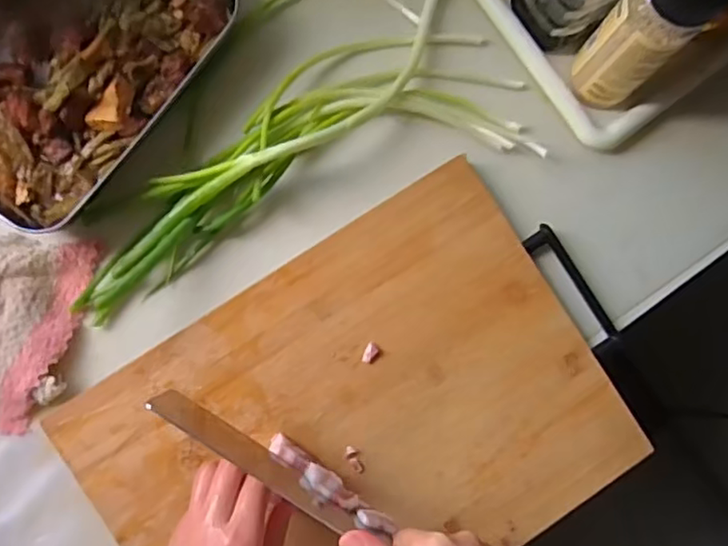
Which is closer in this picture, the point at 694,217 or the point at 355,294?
the point at 355,294

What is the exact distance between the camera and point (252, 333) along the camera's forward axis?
49.4 cm

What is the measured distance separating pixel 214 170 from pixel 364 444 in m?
0.246

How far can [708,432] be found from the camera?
137.9cm

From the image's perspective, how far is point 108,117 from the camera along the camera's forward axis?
49.7 cm

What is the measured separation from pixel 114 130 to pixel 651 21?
40.4 centimetres

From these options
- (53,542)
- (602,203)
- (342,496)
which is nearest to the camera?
(342,496)

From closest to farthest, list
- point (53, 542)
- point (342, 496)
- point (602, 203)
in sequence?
1. point (342, 496)
2. point (53, 542)
3. point (602, 203)

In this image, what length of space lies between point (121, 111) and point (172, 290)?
0.141 meters

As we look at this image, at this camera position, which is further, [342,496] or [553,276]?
[553,276]

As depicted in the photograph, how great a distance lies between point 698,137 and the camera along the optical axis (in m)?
0.587

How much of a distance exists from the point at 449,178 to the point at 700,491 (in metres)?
1.301

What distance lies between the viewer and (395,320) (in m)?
0.512

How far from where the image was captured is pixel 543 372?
0.516m

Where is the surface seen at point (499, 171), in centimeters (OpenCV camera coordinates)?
(11.6, -8.4, 55.6)

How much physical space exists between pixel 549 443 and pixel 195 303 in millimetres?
316

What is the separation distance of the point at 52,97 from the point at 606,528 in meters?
1.577

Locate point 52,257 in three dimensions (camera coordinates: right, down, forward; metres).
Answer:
(-0.246, -0.011, 0.499)

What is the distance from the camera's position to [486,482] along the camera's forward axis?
0.498 metres

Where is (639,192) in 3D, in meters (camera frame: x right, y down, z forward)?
(0.243, -0.068, 0.567)

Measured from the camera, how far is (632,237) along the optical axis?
564 millimetres

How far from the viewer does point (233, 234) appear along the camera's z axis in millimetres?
528
